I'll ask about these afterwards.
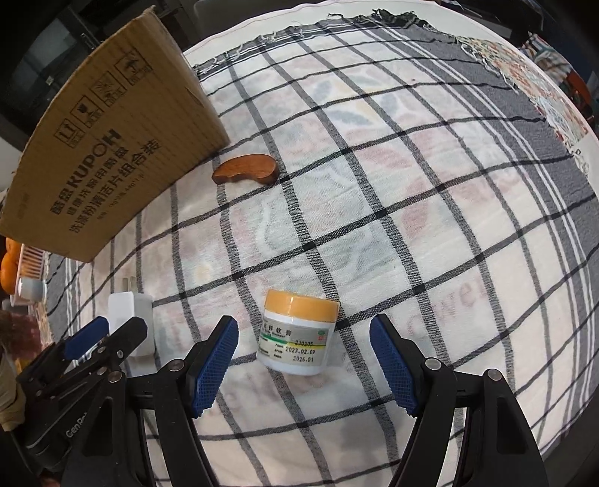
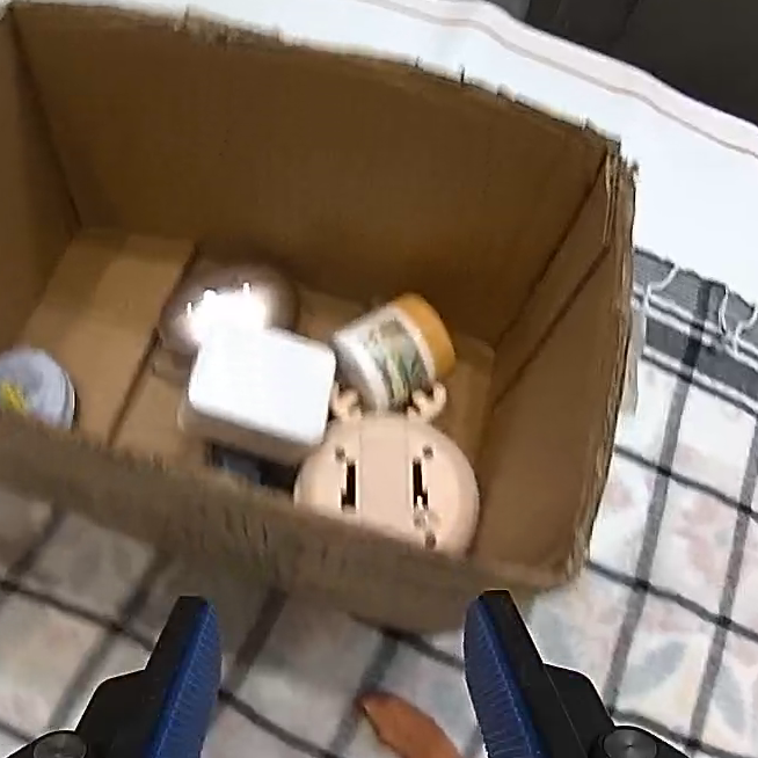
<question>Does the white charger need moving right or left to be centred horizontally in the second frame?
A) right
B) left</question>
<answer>A</answer>
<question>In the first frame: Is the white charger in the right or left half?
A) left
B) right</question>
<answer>A</answer>
